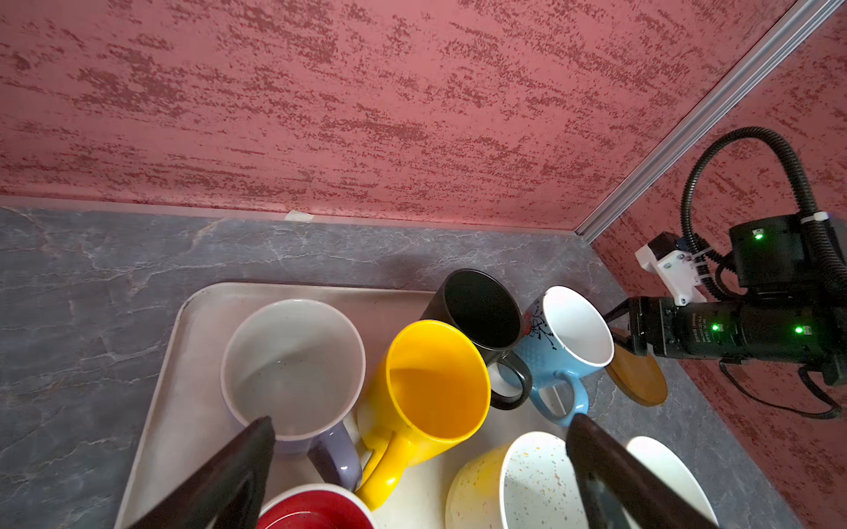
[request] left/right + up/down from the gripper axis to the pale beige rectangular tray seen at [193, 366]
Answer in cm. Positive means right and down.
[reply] -18.2, +9.1
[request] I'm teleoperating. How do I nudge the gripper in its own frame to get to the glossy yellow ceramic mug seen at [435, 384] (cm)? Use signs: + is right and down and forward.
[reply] +1.6, +12.1, +12.9
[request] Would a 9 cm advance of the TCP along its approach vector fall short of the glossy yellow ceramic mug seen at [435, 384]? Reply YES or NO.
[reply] YES.
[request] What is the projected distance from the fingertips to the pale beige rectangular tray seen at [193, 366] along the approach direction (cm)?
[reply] 12.1
